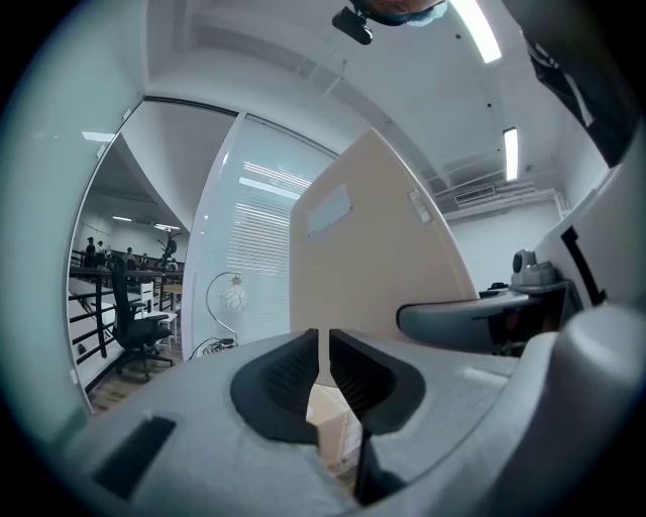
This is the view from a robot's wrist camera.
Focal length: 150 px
Seen from the camera, the surface at [432, 178] lies at a depth of 109.4 inches.
The camera sees the surface at [294, 164] at a depth of 44.1 inches.
The surface at [449, 203] has a depth from the camera of 119.6 inches.
Out of the surface at [228, 279] and the surface at [300, 114], the one further from the camera is the surface at [300, 114].
The nearer to the camera, of the surface at [399, 255] and the surface at [330, 150], is the surface at [399, 255].
The vector from the surface at [399, 255] to the surface at [330, 150] has a length of 61.8 inches.
The vector from the surface at [294, 164] to the surface at [228, 279] has a length of 39.2 inches.
